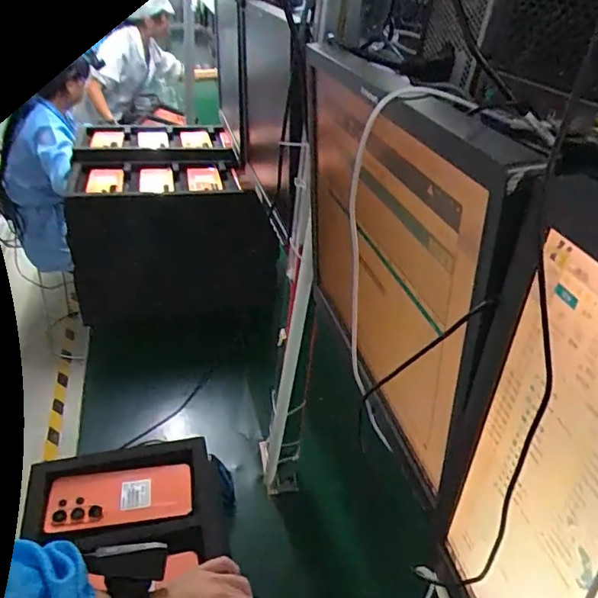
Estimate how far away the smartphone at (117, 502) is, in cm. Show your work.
Edge pixels: (46, 506), (192, 489)
True span across the line of sight ~ 18.1 cm
Apparent span = sqrt((192 - 46)**2 + (506 - 489)**2) = 147 px
Focal length ~ 530 px
Distance from the camera = focal length * true span / apparent span = 530 * 18.1 / 147 = 65.3 cm
